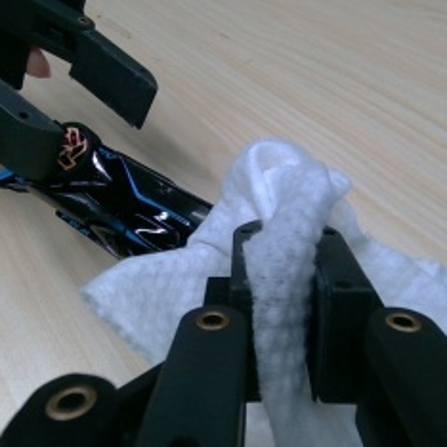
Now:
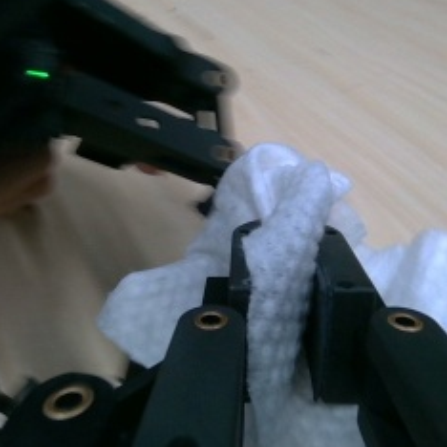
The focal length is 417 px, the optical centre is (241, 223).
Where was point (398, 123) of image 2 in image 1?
[278, 87]
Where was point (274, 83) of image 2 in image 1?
[178, 68]
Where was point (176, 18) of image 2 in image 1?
[101, 23]
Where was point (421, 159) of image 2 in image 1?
[292, 114]
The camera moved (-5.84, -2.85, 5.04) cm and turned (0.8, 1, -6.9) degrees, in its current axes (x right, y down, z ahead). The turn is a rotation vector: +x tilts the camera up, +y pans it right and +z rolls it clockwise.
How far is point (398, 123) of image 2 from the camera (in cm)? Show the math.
Same point in image 1: (278, 87)
Lens distortion: small
Corrected for the turn = (278, 87) rotated by (-0.8, -1, 6.9) degrees = (286, 99)
Shift in x = 286 - 398 = -112 px
Pixels from centre = 286 - 241 = 45 px
Depth = (focal length * move right - pixels from centre * move ahead) / shift = (417 * (-5.84) - 45 * 5.04) / (-112) = (-2435.28 - 226.8) / (-112) = -2662.08 / (-112) = 23.8 cm
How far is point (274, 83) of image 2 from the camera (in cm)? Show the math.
Same point in image 1: (178, 68)
Lens distortion: small
Corrected for the turn = (178, 68) rotated by (-0.8, -1, 6.9) degrees = (190, 67)
Shift in x = 190 - 274 = -84 px
Pixels from centre = 190 - 241 = -51 px
Depth = (focal length * move right - pixels from centre * move ahead) / shift = (417 * (-5.84) - (-51) * 5.04) / (-84) = (-2435.28 - (-257.04)) / (-84) = -2178.24 / (-84) = 25.9 cm
